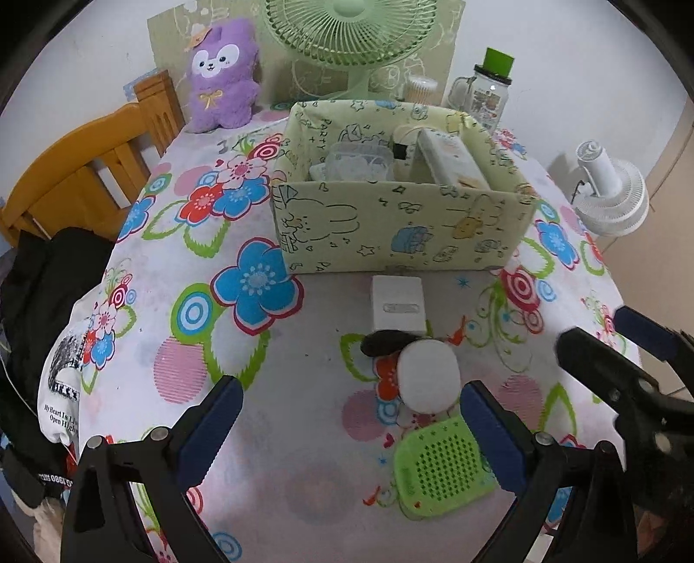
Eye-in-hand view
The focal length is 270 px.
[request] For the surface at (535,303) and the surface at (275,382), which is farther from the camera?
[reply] The surface at (535,303).
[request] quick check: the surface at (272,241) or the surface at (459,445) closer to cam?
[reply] The surface at (459,445).
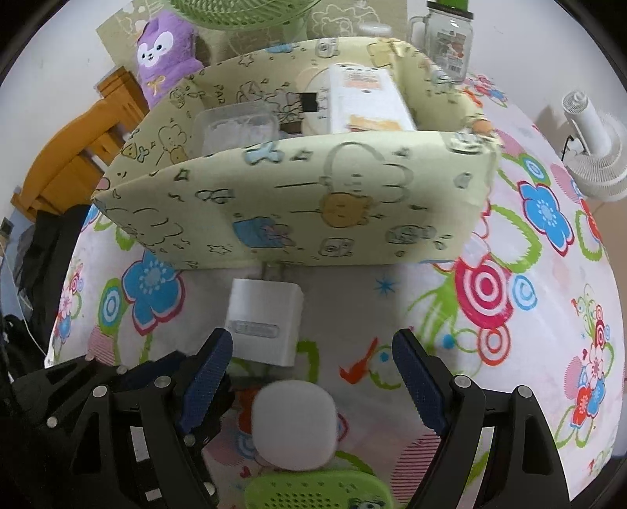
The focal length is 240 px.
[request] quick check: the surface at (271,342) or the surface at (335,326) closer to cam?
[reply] The surface at (271,342).
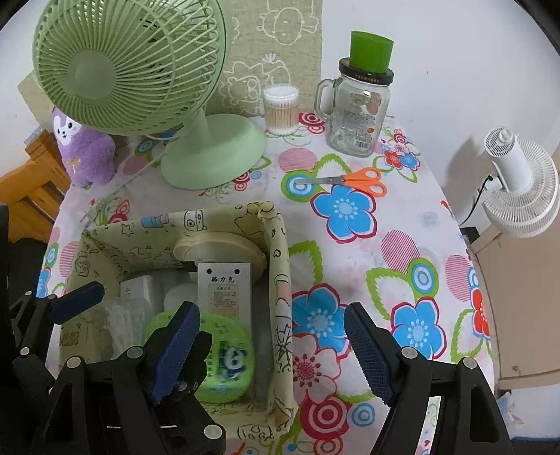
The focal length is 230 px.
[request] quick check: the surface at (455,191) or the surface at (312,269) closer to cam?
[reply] The surface at (312,269).
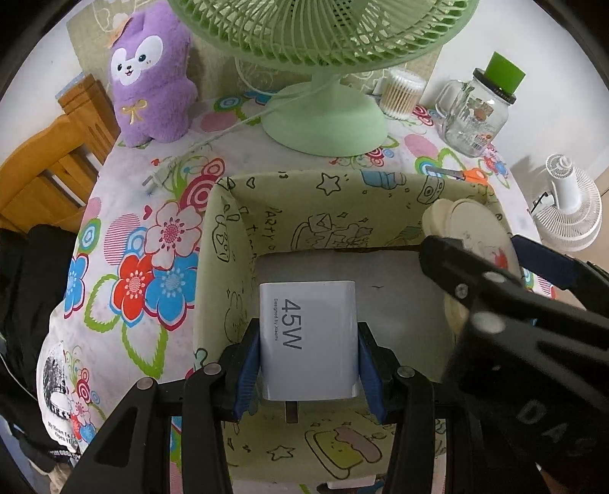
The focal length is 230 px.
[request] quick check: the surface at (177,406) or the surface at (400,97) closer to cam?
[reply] The surface at (177,406).
